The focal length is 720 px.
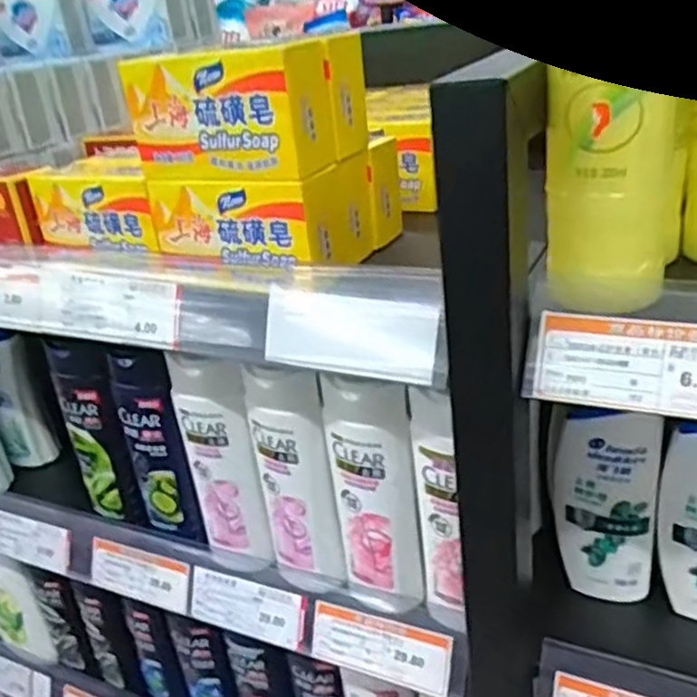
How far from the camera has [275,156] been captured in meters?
0.35

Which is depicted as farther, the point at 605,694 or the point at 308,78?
the point at 605,694

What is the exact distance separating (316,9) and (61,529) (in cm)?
219.3

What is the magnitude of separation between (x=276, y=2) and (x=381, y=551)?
2.35 meters

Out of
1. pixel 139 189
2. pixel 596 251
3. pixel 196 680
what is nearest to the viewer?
pixel 596 251

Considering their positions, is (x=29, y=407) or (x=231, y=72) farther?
(x=29, y=407)

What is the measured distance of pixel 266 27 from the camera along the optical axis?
235.6 cm

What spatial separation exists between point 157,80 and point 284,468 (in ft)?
0.78

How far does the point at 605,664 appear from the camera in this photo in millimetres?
413

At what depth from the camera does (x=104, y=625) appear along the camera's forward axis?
668 millimetres

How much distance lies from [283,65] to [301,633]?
1.196ft

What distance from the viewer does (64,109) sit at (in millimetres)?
572

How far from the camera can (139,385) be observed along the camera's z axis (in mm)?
488

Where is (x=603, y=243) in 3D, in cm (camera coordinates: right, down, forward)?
(10.9, -4.5, 30.9)

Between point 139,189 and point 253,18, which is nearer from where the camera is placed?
point 139,189

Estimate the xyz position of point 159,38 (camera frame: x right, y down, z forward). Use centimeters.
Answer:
(-17.6, -28.9, 67.0)

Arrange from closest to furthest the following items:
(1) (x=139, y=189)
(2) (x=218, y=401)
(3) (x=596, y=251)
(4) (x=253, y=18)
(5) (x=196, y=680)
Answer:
(3) (x=596, y=251), (1) (x=139, y=189), (2) (x=218, y=401), (5) (x=196, y=680), (4) (x=253, y=18)

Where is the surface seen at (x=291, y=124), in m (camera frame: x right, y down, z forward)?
(-0.027, -0.106, 0.340)

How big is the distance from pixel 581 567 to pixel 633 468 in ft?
0.28

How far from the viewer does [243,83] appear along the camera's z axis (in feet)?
1.12

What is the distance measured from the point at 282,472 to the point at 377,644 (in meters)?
0.13

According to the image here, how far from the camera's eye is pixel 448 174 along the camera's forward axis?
286mm

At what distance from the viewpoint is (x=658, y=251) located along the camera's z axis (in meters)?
0.32
